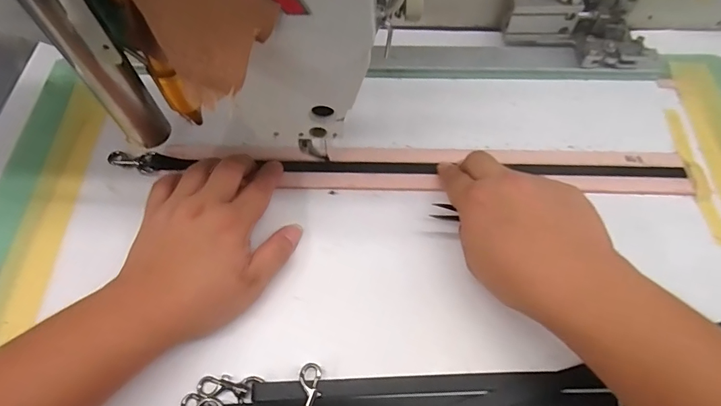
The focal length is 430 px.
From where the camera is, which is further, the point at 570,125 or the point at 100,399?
the point at 570,125

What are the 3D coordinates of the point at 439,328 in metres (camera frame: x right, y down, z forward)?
(0.061, 0.097, 0.331)

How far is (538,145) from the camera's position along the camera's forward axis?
399 mm

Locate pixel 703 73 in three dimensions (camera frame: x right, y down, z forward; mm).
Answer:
(351, -133, 437)

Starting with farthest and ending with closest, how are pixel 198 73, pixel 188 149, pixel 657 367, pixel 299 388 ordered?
pixel 188 149, pixel 299 388, pixel 657 367, pixel 198 73

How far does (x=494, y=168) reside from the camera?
30.8cm

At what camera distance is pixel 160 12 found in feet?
0.63

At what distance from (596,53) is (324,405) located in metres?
0.41

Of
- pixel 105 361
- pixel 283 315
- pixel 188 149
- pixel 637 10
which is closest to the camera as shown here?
pixel 105 361

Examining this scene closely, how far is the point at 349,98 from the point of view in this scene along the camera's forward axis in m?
0.27

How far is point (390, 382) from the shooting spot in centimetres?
30.5

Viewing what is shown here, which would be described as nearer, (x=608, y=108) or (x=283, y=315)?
(x=283, y=315)

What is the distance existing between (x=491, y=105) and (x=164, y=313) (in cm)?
34.3

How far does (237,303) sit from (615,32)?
0.45 meters

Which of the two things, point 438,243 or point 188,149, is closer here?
point 438,243

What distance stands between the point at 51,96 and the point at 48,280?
0.20 metres

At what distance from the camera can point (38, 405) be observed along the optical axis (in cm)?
23.6

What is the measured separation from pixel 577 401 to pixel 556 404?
0.01 meters

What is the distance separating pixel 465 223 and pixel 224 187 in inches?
7.21

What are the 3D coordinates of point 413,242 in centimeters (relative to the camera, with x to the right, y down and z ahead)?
(4.5, 3.3, 36.0)

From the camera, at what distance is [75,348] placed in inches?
9.88

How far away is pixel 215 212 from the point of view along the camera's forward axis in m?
0.31

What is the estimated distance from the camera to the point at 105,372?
0.26m
